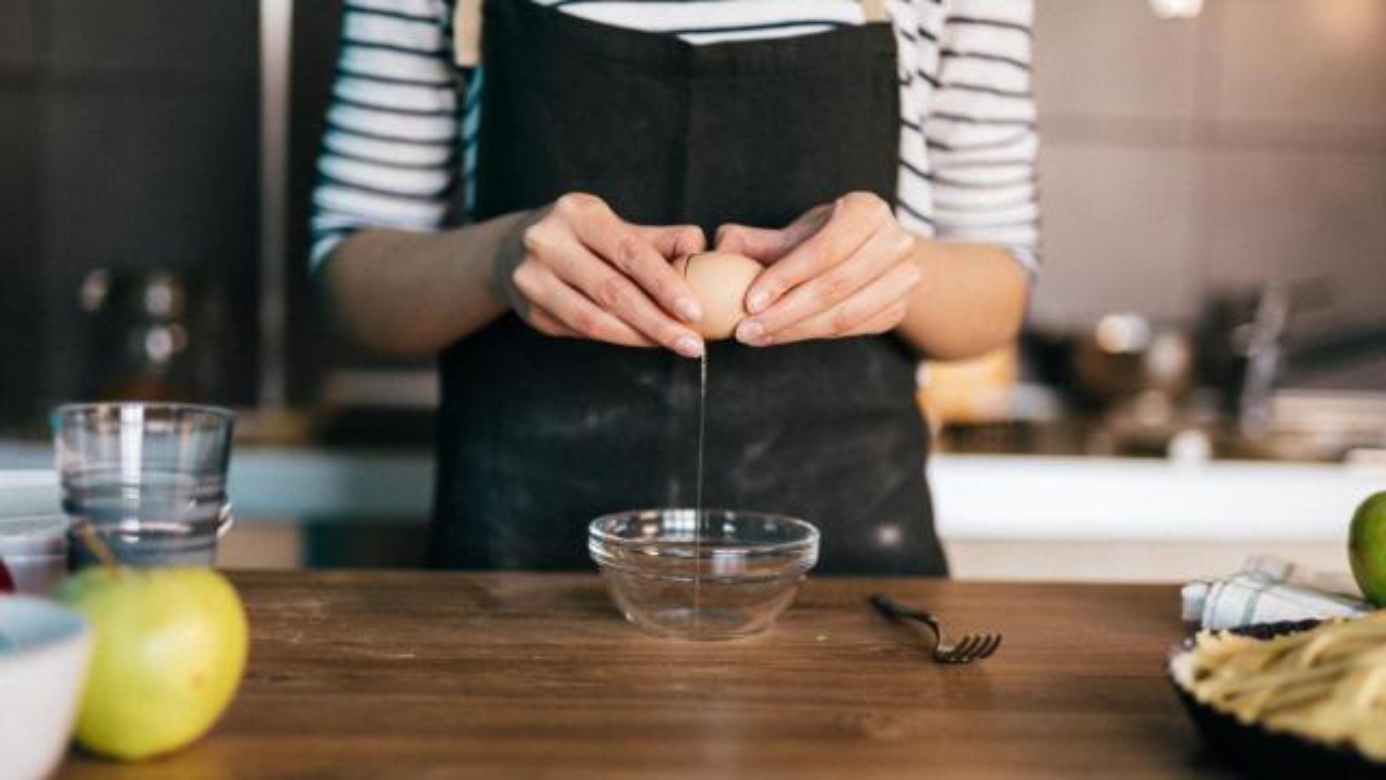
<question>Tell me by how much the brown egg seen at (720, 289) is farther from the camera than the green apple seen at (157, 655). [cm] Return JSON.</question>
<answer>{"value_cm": 26}</answer>
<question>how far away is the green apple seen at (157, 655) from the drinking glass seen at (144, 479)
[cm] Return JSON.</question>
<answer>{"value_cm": 13}</answer>
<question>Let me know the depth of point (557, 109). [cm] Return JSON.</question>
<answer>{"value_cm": 149}</answer>
